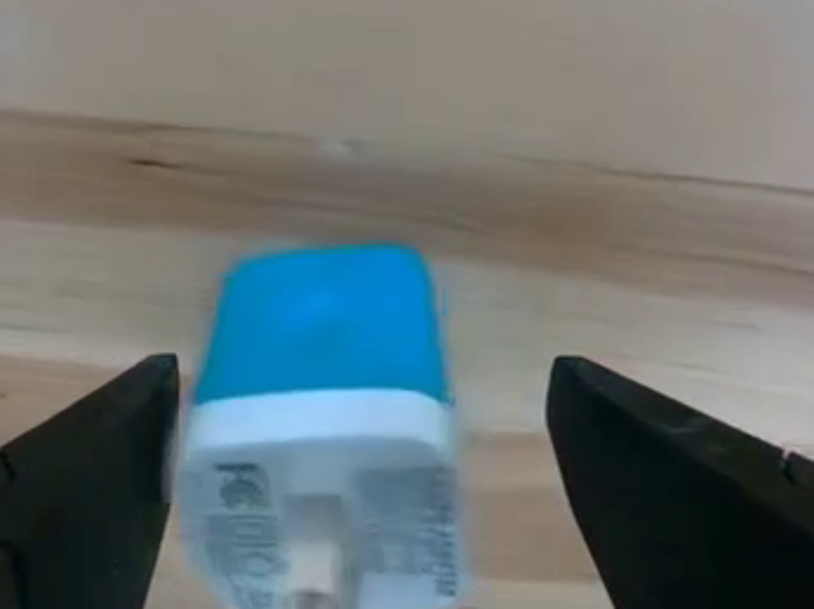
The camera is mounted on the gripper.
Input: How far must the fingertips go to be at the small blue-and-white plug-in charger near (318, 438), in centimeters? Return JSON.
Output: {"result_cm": 3.1}
